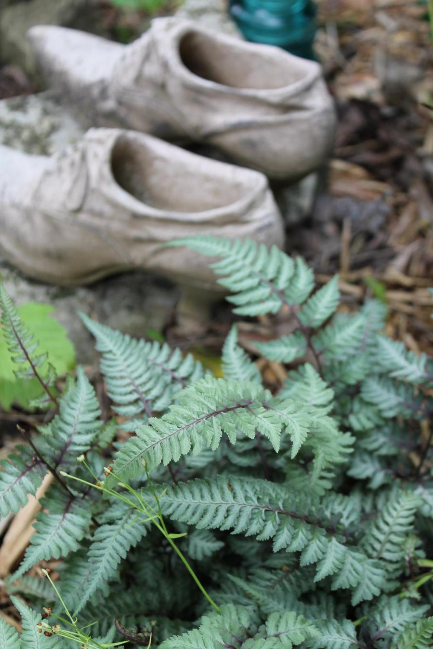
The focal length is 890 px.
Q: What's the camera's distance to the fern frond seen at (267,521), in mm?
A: 443 millimetres
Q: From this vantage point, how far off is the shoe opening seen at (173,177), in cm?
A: 67.0 centimetres
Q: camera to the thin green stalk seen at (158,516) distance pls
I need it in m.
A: 0.418 metres
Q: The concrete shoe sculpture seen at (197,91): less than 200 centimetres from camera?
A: yes
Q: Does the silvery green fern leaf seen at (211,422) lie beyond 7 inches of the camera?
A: yes
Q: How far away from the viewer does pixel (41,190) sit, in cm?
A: 66.0 centimetres
